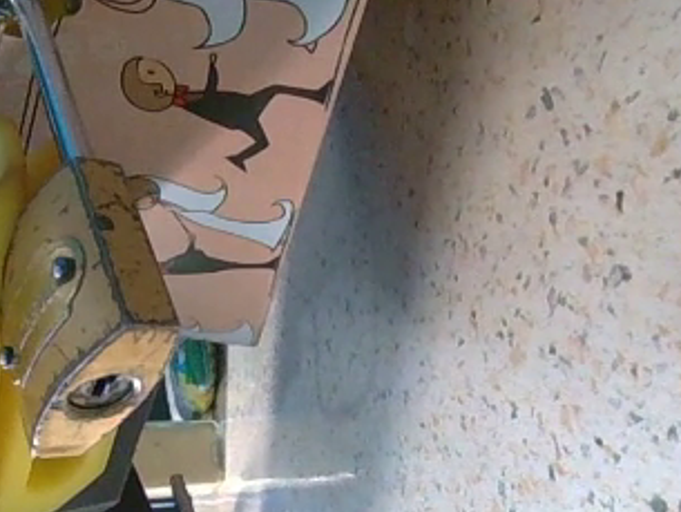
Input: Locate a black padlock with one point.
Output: No black padlock in view
